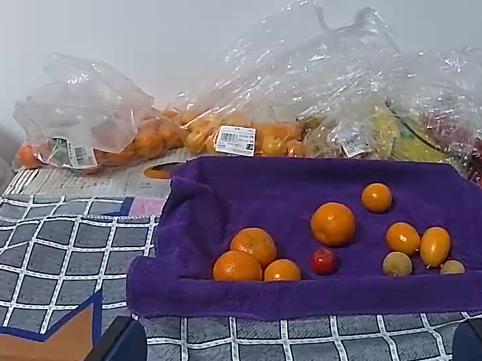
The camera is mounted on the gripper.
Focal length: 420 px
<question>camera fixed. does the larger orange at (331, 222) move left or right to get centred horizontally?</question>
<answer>left</answer>
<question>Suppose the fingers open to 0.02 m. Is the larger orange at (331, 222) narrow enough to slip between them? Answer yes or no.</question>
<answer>No</answer>
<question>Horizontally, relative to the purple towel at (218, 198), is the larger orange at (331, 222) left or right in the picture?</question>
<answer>right</answer>
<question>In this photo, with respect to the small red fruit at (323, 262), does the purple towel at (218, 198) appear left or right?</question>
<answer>left</answer>
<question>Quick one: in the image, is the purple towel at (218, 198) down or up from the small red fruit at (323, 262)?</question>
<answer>up</answer>
